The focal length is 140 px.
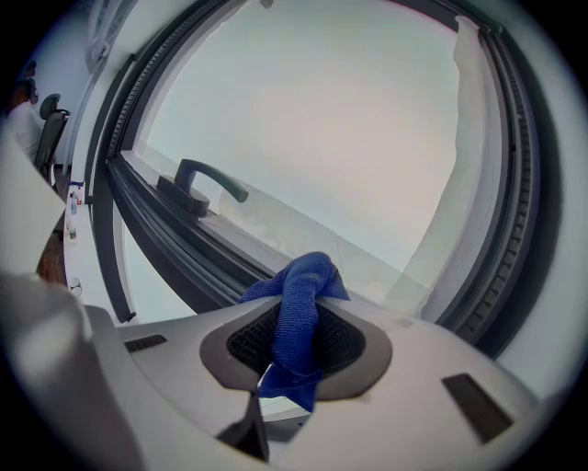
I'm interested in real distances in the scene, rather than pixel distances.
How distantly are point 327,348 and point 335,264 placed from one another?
98 mm

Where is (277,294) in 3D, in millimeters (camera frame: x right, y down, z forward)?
(-15, 50, 103)

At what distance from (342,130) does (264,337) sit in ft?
0.69

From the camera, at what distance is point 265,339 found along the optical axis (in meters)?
0.08

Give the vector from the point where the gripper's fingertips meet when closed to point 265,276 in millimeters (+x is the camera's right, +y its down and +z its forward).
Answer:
(-22, -11, 18)

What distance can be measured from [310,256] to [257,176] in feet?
0.40

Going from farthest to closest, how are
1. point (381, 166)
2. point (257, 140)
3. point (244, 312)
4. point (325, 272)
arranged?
point (257, 140), point (381, 166), point (325, 272), point (244, 312)

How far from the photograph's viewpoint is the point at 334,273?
0.12 meters

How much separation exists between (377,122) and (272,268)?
20.8 centimetres

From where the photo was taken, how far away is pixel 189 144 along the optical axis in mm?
185

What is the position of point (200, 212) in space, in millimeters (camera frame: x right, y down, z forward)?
(-125, -24, 159)

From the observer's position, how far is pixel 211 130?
6.78 inches

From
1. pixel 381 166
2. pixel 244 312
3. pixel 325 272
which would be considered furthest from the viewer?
pixel 381 166

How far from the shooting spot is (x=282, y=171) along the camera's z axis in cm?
16.0

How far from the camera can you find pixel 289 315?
8.6 centimetres

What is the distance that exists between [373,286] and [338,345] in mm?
113

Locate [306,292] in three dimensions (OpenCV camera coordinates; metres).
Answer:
(0.007, 0.044, 0.094)

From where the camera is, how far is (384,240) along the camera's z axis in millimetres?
147

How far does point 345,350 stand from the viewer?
0.06 meters

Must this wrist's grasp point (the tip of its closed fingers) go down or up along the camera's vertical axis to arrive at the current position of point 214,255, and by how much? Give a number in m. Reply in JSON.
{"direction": "up", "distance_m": 0.029}

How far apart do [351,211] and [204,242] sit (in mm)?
162

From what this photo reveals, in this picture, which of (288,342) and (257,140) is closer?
(288,342)

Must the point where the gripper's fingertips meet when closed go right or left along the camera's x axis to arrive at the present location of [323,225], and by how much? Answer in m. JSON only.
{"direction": "right", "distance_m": 0.038}

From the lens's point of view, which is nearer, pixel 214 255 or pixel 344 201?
pixel 214 255

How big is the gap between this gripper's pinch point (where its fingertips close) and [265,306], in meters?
0.03

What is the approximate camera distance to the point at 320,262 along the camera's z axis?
111 millimetres

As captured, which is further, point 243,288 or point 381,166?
point 381,166
